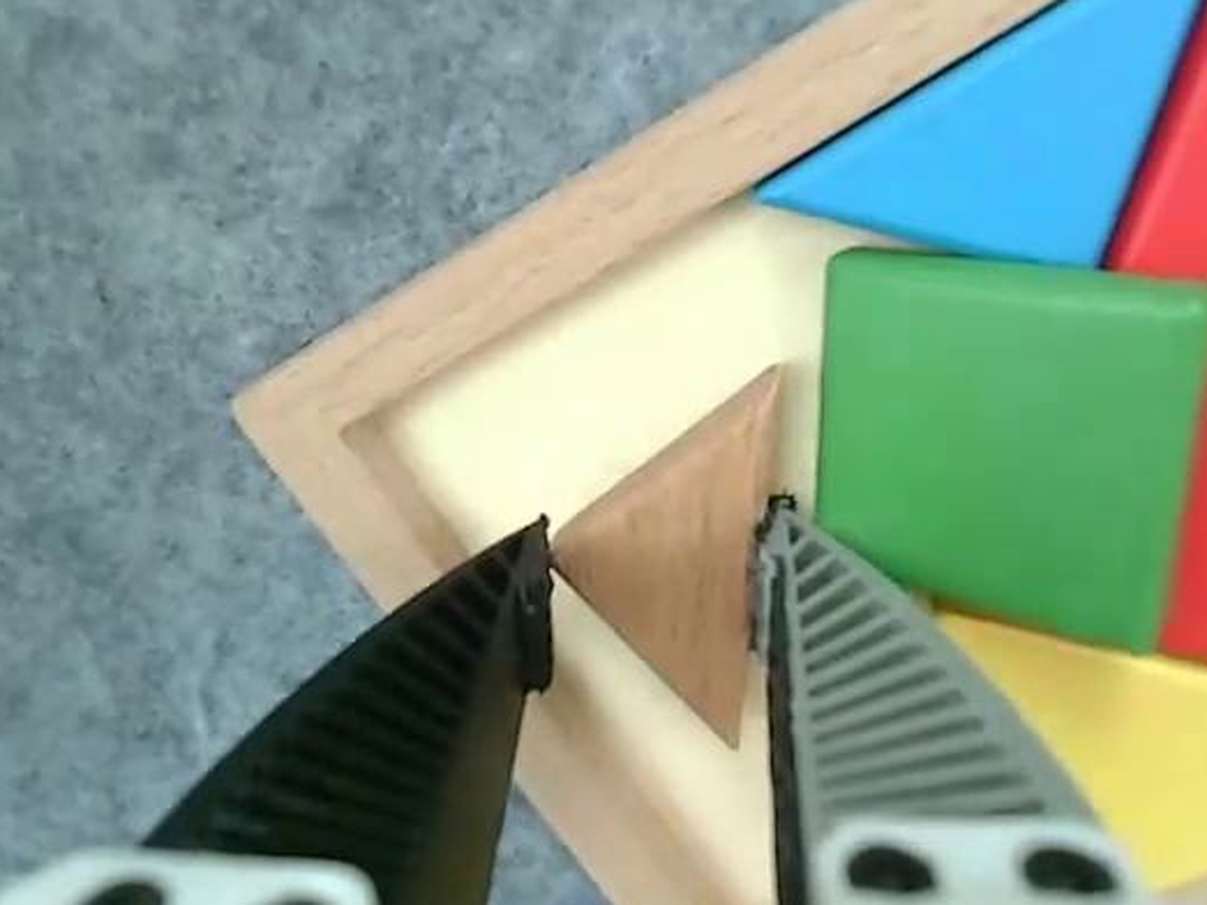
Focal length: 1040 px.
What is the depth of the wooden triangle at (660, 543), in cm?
11.9
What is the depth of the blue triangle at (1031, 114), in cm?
10.4
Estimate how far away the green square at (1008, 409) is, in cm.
11.3
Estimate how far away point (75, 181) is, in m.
0.12
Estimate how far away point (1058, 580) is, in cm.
11.0
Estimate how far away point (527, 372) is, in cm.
11.9
